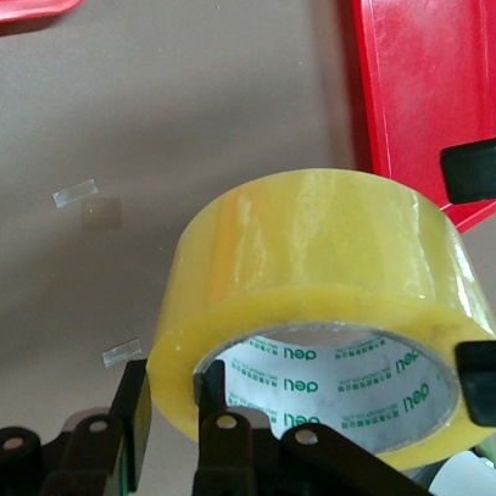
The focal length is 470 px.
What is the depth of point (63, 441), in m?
0.12
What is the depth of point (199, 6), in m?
0.36
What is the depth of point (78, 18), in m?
0.31
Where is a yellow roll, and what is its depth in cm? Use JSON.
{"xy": [345, 255], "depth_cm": 12.2}
